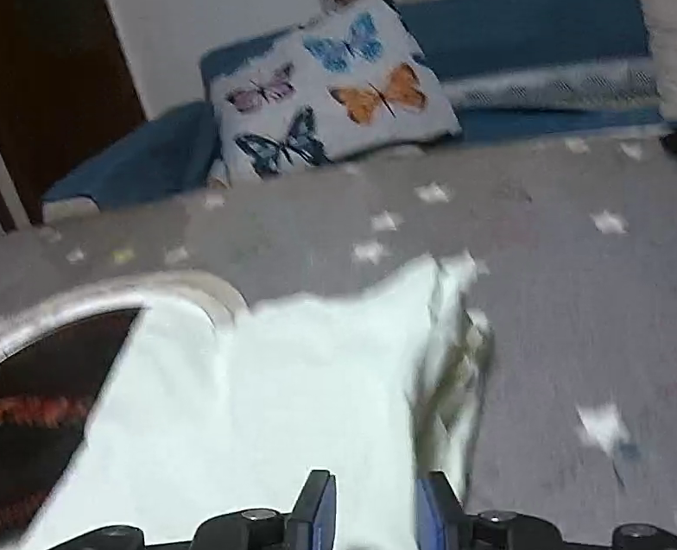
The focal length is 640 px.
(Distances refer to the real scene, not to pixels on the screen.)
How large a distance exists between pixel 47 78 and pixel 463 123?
185.9cm

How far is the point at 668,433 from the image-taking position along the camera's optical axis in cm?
21.6

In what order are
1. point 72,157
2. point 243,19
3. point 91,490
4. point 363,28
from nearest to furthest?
1. point 91,490
2. point 363,28
3. point 243,19
4. point 72,157

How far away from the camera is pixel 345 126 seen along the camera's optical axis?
1.633 m

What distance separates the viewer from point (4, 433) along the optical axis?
1.174 ft

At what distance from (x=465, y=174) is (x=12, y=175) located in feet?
9.251

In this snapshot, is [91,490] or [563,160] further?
[563,160]

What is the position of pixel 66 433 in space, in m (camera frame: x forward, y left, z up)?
(0.341, 0.160, -0.089)

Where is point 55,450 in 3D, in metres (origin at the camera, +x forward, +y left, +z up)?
(0.327, 0.161, -0.096)

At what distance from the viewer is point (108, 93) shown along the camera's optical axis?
8.047 ft

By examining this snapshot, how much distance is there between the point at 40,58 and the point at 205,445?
2.740 m

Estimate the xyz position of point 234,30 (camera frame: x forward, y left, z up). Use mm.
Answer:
(2130, 372, 866)

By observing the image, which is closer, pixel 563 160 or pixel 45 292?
pixel 563 160

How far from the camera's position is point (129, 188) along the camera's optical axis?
5.533 ft

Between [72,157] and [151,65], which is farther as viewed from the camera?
[72,157]

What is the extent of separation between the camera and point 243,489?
0.822 feet

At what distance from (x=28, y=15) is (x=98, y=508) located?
2781 mm

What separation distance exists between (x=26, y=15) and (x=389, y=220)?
2.656 m

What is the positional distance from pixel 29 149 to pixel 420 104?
1.976m

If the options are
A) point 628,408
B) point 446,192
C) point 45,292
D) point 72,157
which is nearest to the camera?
point 628,408

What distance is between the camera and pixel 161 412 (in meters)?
0.310

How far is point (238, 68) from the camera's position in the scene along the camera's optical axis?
1.892 meters

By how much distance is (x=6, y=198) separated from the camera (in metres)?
2.846
